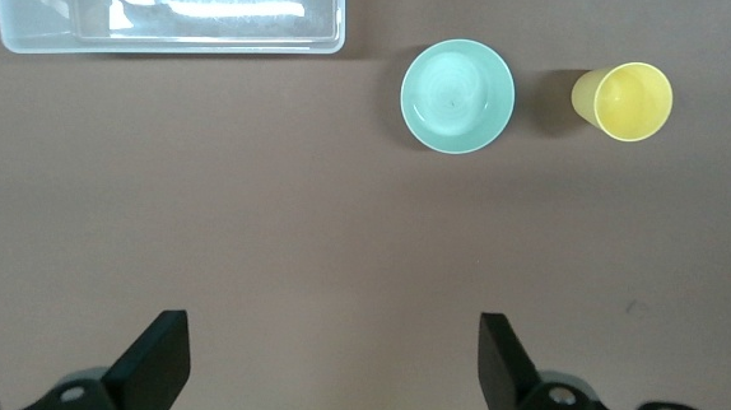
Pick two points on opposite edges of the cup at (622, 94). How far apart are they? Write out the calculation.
Real size ~ 8.0 cm
Opposite edges: (622, 65), (622, 140)
Size in the image = 140 - 65 = 75 px
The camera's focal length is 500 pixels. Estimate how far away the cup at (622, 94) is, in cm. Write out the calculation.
Depth = focal length * real size / size in the image = 500 * 8.0 / 75 = 53.3 cm
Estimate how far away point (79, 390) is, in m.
0.106
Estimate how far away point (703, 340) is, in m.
0.623
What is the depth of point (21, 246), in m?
0.603
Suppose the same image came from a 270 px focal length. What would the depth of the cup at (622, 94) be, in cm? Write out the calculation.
Depth = focal length * real size / size in the image = 270 * 8.0 / 75 = 28.8 cm
